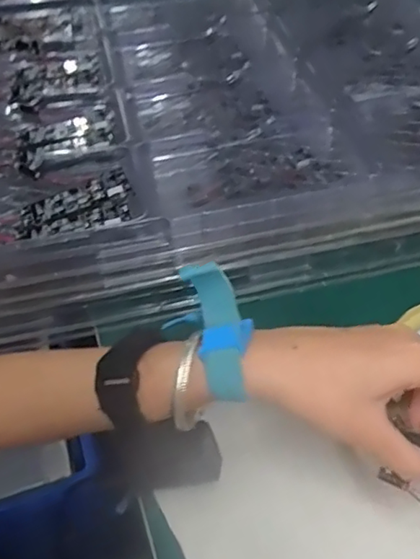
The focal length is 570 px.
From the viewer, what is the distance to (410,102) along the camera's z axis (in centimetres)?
51.4

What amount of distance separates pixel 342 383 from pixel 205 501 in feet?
0.397

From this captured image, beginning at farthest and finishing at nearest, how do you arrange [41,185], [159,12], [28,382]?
[159,12], [41,185], [28,382]

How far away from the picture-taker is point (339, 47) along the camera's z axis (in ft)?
1.874

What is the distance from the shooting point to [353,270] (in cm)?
46.3

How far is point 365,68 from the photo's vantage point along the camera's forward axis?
1.802 feet

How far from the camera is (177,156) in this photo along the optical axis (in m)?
0.470

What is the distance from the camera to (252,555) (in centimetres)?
32.5

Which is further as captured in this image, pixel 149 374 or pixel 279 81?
pixel 279 81

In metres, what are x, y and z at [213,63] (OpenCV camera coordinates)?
(0.005, -0.216, 0.577)

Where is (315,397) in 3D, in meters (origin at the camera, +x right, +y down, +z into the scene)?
(0.054, 0.060, 0.285)

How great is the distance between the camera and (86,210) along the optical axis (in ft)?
1.392

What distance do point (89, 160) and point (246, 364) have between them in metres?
0.252

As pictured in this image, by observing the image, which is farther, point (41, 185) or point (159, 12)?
point (159, 12)

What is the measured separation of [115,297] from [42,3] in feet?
1.283

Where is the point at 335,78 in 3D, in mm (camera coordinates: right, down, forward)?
(121, -190, 541)

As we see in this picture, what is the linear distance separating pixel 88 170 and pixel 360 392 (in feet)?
0.928

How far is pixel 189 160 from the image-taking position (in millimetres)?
471

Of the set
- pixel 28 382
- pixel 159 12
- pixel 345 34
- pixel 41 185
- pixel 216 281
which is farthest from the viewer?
pixel 159 12

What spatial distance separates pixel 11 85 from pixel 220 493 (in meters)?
0.411

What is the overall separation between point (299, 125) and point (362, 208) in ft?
0.349

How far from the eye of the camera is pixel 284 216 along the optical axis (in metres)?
0.415
